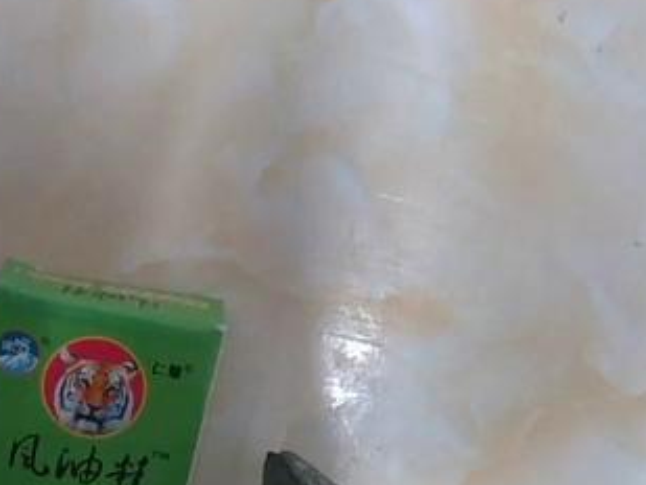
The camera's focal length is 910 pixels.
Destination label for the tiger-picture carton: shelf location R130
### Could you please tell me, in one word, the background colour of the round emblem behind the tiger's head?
Red

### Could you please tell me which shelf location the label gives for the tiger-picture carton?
The label gives shelf location R130.

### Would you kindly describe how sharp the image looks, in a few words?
Slightly soft and blurry.

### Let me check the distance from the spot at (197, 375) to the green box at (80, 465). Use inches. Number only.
0.9

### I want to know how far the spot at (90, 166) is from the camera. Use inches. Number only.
5.5

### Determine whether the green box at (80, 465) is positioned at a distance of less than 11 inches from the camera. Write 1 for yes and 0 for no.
1

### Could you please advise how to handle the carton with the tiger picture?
Please grip it gently by its sides so that the carton isn't crushed.

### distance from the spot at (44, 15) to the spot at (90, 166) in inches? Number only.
0.9

